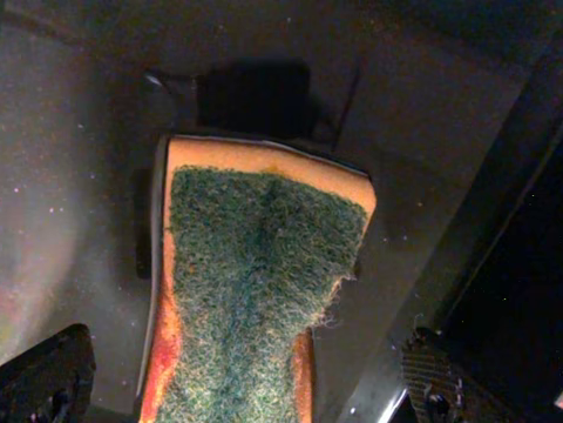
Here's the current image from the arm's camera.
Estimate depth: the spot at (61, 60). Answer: 10.0 cm
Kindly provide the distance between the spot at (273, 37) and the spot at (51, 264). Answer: 9.8 cm
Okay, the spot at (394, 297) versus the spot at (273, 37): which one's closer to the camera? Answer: the spot at (273, 37)
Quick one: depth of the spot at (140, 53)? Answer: 10.2 cm
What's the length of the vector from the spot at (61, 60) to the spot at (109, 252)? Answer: 5.8 cm
